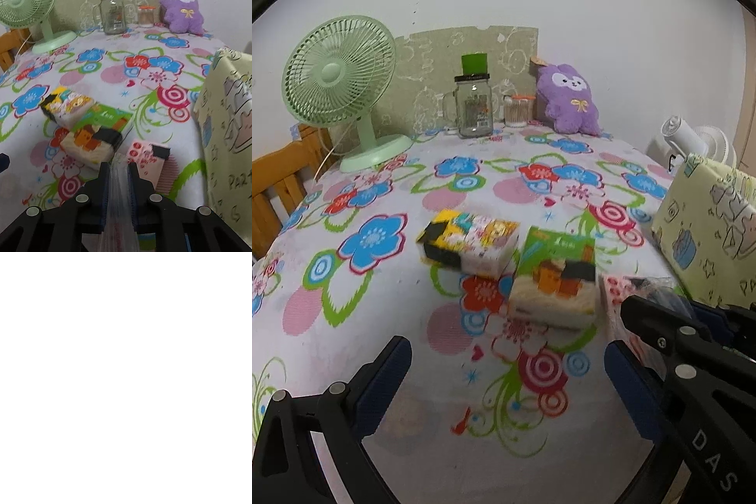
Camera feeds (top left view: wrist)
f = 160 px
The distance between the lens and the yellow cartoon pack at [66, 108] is 197 mm.
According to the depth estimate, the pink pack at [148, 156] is 158 mm from the camera.
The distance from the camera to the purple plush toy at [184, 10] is 376 mm.
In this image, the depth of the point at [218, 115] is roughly 117 mm.
